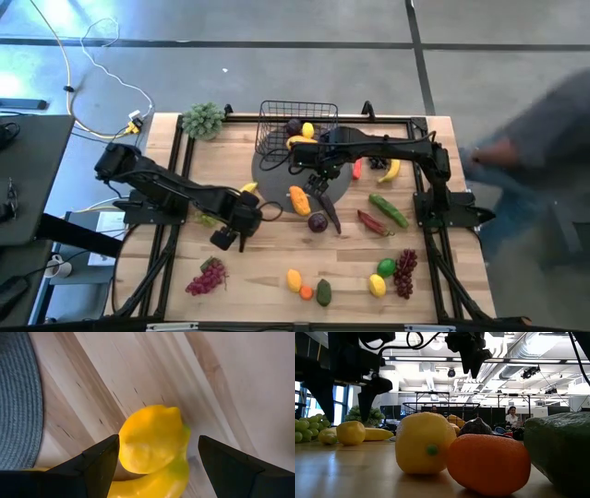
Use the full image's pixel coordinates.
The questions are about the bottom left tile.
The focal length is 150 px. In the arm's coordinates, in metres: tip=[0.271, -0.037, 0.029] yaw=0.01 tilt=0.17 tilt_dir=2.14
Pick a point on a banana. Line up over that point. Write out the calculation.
Banana: pixel (152, 481)
Where the gripper would land: (162, 440)
Offset right in the picture ~ -0.008 m
Offset up in the picture ~ -0.047 m
Picture right, in the arm's axes = (cos(yaw), sin(yaw)) = (cos(0.01), sin(0.01)) = (1.000, 0.010)
Picture up, in the arm's axes = (-sin(yaw), cos(yaw)) = (-0.010, 1.000)
Move = offset right * picture right + offset up * picture up = -0.008 * (1.000, 0.010) + (-0.047) * (-0.010, 1.000) = (-0.008, -0.047) m
Target = tip + move = (0.271, -0.037) + (-0.008, -0.047) = (0.263, -0.084) m
Distance to move = sqrt((-0.008)**2 + (-0.047)**2) = 0.048 m
Already lined up (within 0.02 m)? 0.048 >= 0.02, so no
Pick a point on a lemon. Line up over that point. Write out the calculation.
Lemon: pixel (149, 438)
Where the gripper would land: (162, 440)
Offset right in the picture ~ -0.009 m
Offset up in the picture ~ 0.002 m
Picture right, in the arm's axes = (cos(yaw), sin(yaw)) = (cos(0.01), sin(0.01)) = (1.000, 0.010)
Picture up, in the arm's axes = (-sin(yaw), cos(yaw)) = (-0.010, 1.000)
Move = offset right * picture right + offset up * picture up = -0.009 * (1.000, 0.010) + 0.002 * (-0.010, 1.000) = (-0.009, 0.002) m
Target = tip + move = (0.271, -0.037) + (-0.009, 0.002) = (0.262, -0.035) m
Distance to move = sqrt((-0.009)**2 + 0.002**2) = 0.009 m
Already lined up (within 0.02 m)? 0.009 < 0.02, so yes
